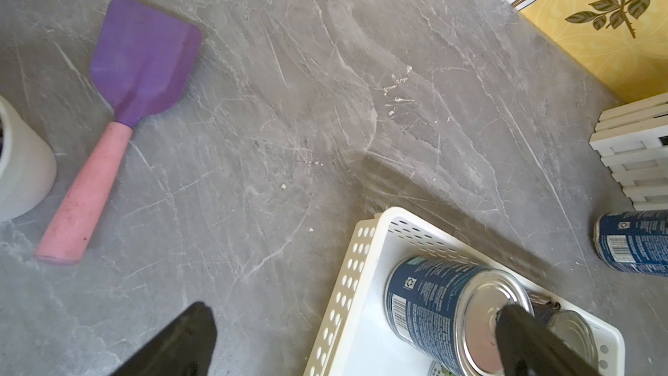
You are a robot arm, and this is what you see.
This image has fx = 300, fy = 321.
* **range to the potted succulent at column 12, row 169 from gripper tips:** 20.5 cm.
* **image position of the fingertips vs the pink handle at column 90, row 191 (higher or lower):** Lower.
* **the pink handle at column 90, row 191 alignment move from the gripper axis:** 19.3 cm left, 3.6 cm down.
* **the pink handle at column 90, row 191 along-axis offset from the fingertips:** 12.2 cm.
